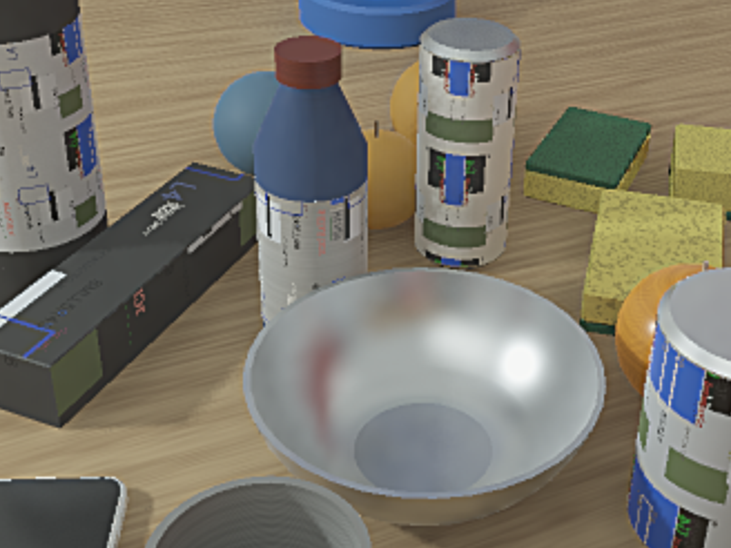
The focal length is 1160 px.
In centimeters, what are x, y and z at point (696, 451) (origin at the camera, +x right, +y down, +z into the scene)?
(12.5, 6.7, 43.3)

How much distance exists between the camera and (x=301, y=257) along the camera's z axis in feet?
1.80

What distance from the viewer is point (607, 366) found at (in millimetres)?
582

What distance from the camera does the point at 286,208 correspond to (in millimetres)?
537

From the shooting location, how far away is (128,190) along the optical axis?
729 millimetres

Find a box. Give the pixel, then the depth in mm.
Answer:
[112, 297], 572 mm

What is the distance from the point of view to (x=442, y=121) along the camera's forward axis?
603 mm

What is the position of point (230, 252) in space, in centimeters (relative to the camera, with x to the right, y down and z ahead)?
(-7.3, -1.2, 65.2)

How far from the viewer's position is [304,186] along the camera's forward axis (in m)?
0.53

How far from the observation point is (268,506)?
37.3 cm

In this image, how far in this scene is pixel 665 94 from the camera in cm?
85.0
